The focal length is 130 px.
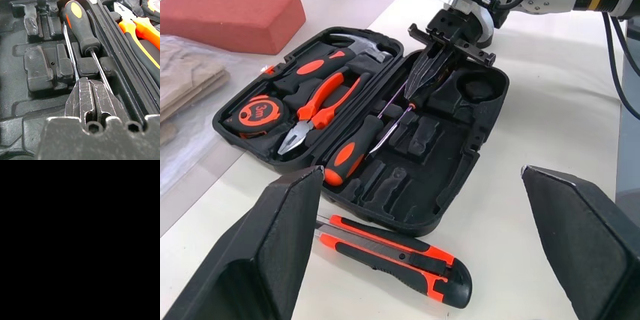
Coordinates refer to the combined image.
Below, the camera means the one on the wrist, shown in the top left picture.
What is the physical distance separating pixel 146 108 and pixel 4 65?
0.454ft

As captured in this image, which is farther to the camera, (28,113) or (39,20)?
(39,20)

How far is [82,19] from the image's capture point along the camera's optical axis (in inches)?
5.89

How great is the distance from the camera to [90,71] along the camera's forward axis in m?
0.118

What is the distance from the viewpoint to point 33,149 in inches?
3.30

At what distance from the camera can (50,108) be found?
0.100 meters

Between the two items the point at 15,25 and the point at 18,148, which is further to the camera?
the point at 15,25

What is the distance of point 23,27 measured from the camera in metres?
0.166

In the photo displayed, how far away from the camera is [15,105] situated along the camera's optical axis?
114 millimetres

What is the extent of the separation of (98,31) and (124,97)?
80 mm

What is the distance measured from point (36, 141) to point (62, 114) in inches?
0.94

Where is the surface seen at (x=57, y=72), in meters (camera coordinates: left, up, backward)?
(0.020, 0.007, -0.117)

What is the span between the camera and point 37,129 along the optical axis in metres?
0.090

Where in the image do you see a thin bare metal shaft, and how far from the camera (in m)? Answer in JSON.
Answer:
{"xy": [69, 50], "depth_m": 0.133}

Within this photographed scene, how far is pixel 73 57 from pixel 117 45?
45mm

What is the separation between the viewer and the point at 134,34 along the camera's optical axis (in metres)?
0.148

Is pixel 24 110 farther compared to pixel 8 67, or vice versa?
pixel 8 67

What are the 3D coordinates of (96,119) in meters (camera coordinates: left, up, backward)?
(-0.008, -0.019, -0.063)
